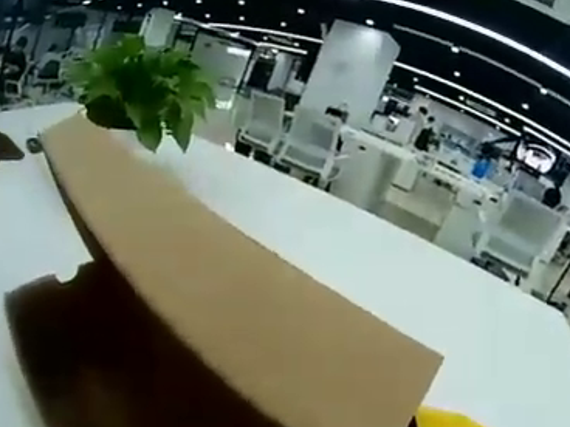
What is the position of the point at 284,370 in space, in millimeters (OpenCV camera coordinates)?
(-2, 38, 73)

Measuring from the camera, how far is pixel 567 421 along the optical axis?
0.955ft

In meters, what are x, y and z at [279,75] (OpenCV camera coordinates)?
(-0.228, -2.646, 5.902)

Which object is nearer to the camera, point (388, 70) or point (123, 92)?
point (123, 92)

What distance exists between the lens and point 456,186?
2706 mm

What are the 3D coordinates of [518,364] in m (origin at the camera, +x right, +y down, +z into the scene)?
(0.404, 0.264, 0.425)

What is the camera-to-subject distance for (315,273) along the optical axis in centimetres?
55.9

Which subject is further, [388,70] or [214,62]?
[214,62]

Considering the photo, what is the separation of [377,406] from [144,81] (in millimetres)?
670

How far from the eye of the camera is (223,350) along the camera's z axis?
0.252ft

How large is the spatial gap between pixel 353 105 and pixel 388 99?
83.9cm

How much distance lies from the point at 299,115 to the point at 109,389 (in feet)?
9.808

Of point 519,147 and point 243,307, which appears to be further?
point 519,147

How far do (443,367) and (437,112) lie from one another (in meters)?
5.887

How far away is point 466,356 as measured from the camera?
16.75 inches

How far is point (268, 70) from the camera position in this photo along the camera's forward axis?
5929mm

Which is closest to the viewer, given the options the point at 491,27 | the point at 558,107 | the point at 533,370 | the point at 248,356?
the point at 248,356

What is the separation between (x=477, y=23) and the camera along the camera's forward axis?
9.489 ft

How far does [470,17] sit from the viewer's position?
9.466ft

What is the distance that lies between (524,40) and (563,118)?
102.00 inches

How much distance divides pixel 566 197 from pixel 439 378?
5928 mm

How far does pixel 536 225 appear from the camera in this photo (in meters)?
1.761

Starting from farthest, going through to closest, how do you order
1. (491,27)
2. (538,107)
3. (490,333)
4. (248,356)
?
(538,107), (491,27), (490,333), (248,356)
